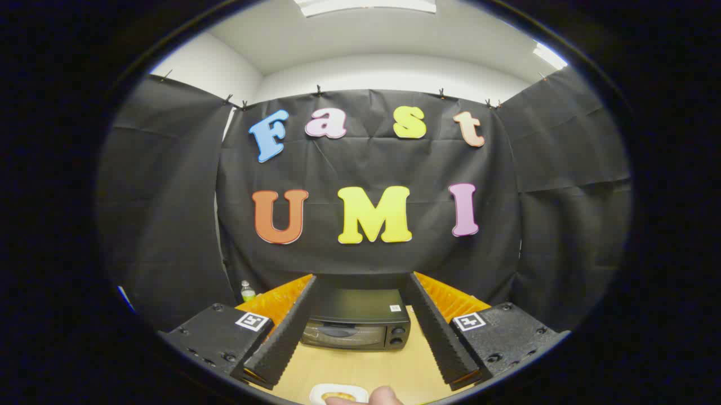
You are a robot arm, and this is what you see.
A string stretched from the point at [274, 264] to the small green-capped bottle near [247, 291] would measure 26.0 centimeters.
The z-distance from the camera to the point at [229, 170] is 78.6 centimeters.
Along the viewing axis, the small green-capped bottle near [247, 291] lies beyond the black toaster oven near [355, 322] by 11.9 centimeters.
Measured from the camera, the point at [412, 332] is 51.3 centimeters away.
